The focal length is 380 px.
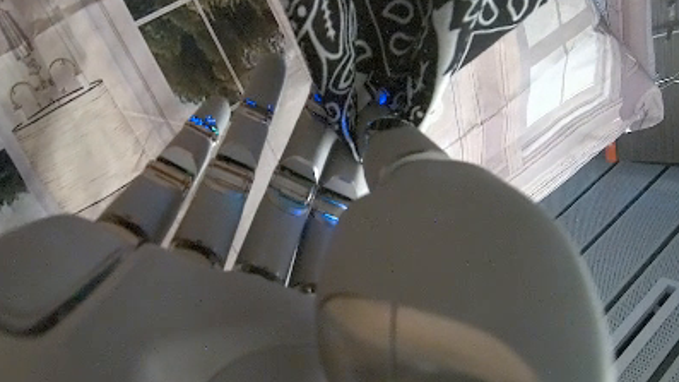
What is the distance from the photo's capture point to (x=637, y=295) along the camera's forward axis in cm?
145.2

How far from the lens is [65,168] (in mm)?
408

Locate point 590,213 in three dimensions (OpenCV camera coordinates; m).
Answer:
(1.107, 0.089, 1.844)

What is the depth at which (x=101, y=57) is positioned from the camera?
1.312 feet

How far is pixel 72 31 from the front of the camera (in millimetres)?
382

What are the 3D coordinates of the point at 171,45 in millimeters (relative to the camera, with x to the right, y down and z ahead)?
(-204, -163, 436)

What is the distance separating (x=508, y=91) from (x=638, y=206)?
1.523 m

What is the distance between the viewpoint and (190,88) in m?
0.449

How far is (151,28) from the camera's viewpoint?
0.421 metres

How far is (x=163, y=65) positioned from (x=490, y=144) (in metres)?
0.539

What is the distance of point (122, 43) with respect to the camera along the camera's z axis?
408mm

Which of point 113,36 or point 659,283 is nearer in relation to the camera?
point 113,36

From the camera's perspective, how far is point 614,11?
2.935 ft

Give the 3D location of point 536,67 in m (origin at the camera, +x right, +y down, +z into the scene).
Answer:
(0.326, -0.193, 0.681)

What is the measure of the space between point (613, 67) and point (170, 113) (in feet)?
2.695

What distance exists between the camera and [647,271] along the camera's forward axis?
1519 mm

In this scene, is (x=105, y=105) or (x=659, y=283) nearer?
(x=105, y=105)

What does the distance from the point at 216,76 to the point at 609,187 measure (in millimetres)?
2050

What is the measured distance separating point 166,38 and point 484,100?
491 millimetres

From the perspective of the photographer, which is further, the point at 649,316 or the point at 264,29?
the point at 649,316

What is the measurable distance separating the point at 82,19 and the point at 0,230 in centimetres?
24.4
